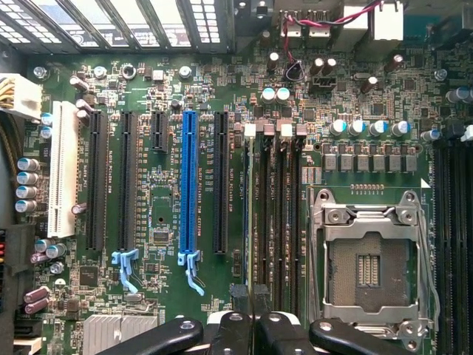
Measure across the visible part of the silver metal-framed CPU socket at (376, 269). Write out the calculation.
Physical size ≈ 7.6 cm
Edge pixels: (310, 269), (430, 269)
Size in the image = 430 − 310 = 120 px
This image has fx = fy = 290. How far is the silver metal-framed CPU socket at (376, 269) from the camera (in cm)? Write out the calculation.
Depth = focal length × physical size / size in the image = 290 × 7.6 / 120 = 18.4 cm
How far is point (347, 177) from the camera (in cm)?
19.0
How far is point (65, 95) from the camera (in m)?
0.197
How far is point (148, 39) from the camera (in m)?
0.181
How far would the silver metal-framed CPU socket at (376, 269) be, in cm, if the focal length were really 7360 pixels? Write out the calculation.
Depth = focal length × physical size / size in the image = 7360 × 7.6 / 120 = 466.1 cm
